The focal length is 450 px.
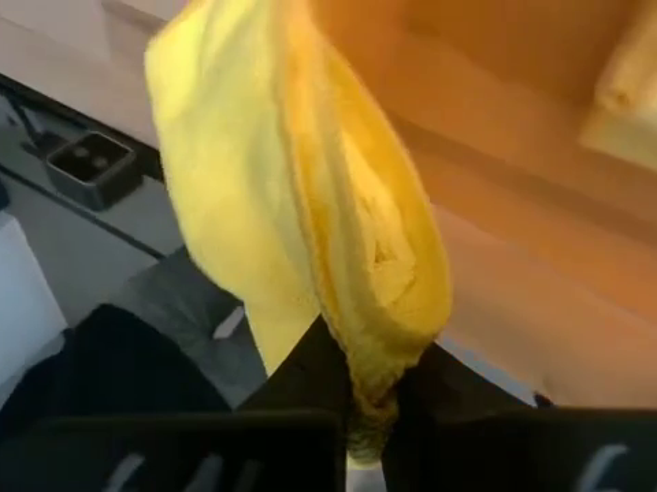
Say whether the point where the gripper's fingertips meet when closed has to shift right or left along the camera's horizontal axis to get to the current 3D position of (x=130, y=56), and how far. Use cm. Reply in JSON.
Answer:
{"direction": "left", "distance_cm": 12.8}

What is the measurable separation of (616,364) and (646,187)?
0.362 feet

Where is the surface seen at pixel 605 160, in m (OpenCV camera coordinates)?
(0.114, -0.035, 0.184)

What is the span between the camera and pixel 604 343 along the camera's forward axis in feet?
0.786

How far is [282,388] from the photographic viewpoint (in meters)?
0.064

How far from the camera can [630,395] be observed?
0.253m

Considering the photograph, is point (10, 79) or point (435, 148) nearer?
point (435, 148)

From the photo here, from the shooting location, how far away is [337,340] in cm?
8.2

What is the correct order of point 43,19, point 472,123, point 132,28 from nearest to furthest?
point 472,123
point 132,28
point 43,19

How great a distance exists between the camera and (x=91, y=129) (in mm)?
319

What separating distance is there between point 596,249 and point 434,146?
89 millimetres

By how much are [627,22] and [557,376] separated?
0.646 feet

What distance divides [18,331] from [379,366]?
3660 mm

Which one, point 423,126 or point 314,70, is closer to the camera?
point 314,70

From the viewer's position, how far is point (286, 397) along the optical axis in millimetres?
62

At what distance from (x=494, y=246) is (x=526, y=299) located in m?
0.038

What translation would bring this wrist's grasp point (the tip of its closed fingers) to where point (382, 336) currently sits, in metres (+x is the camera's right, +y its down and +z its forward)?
(0.003, -0.002, -0.026)

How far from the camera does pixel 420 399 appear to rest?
0.203 feet

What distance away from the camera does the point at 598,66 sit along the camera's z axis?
0.165 meters

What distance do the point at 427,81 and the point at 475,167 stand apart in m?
0.046

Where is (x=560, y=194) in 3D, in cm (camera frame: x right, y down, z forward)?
(10.4, -2.3, 20.2)

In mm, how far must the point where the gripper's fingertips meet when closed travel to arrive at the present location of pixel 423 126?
132

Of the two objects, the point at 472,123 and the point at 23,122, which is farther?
the point at 23,122

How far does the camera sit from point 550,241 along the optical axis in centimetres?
21.8

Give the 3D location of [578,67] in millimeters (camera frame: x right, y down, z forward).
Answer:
(94, -67, 169)

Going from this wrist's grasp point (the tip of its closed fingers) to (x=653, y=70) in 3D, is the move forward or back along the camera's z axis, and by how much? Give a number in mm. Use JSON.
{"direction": "forward", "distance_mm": 34}

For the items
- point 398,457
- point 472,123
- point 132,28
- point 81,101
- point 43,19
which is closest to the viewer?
point 398,457
